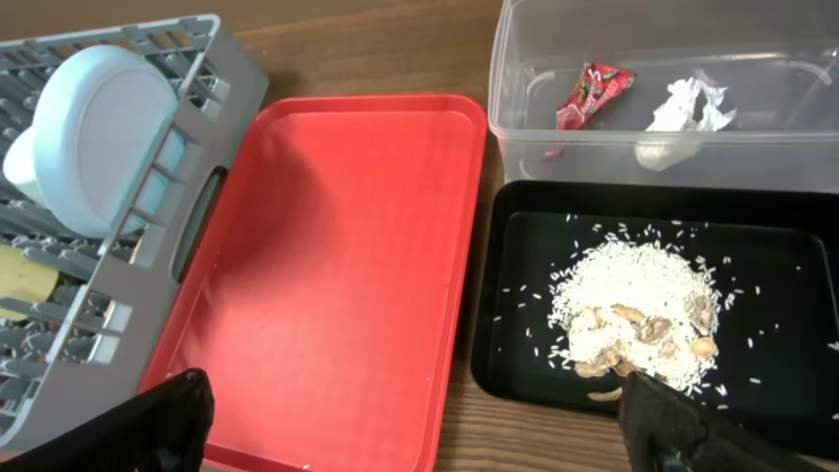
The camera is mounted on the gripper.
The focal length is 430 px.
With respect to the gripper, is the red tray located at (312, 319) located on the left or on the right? Left, as far as I can tell.
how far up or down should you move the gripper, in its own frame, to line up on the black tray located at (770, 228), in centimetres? It's 6.8 centimetres down in the gripper's frame.
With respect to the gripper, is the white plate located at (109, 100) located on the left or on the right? Left, as far as I can tell.
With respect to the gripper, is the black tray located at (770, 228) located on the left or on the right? Right, as far as I can tell.
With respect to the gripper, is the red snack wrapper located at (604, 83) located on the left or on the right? Right, as far as I can tell.
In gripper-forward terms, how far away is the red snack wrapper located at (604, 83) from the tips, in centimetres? 38.5 centimetres in the pointing direction.
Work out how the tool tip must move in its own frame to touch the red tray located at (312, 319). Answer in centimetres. It's 10.1 centimetres left, 17.3 centimetres down and 26.7 centimetres forward.
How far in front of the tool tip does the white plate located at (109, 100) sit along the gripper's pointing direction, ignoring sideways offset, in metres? Around 0.304 metres to go.
